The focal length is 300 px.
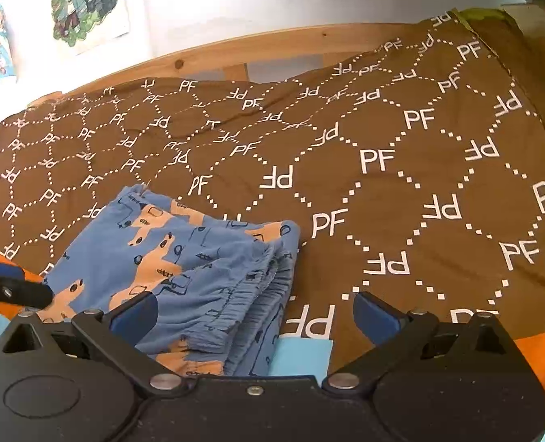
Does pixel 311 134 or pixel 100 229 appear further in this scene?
pixel 311 134

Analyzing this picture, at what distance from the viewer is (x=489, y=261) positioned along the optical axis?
0.534 feet

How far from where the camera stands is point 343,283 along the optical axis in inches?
7.64

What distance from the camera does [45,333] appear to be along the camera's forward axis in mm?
60

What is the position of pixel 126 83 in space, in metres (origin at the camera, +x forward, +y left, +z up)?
(0.541, 0.306, 0.294)

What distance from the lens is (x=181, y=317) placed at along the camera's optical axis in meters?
0.170

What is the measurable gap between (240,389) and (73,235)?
36.3 cm

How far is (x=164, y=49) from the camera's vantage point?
0.560 metres

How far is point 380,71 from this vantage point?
355mm

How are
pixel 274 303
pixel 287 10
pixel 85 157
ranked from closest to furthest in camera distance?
pixel 274 303, pixel 85 157, pixel 287 10

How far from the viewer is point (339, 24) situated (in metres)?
0.443

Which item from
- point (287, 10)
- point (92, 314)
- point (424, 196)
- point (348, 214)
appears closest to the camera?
point (92, 314)

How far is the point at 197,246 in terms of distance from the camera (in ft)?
0.760

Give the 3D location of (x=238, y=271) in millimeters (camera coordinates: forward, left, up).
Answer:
(193, 22, -32)

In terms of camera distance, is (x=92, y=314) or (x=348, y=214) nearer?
(x=92, y=314)

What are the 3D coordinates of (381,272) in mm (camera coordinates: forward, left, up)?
(192, -73, -35)

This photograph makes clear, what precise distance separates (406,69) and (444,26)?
0.345ft

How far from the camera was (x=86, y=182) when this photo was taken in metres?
0.394

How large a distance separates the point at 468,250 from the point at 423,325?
132 mm

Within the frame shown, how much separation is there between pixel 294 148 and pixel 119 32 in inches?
22.51

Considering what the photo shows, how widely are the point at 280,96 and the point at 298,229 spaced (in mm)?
277

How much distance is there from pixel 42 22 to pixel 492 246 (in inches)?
40.73

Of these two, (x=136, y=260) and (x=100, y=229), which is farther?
(x=100, y=229)
